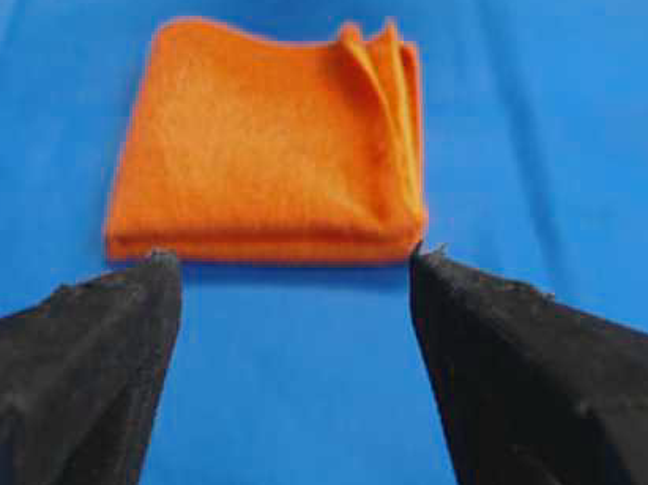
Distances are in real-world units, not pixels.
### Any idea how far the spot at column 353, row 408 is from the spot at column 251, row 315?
62 mm

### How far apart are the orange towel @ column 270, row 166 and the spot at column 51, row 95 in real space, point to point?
146 mm

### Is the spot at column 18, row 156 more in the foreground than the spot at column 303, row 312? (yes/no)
no

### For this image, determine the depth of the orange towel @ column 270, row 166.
457 mm

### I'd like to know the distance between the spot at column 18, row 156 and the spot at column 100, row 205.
58 mm

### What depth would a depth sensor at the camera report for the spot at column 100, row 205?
469 mm

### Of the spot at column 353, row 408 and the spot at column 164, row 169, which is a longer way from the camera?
the spot at column 164, row 169

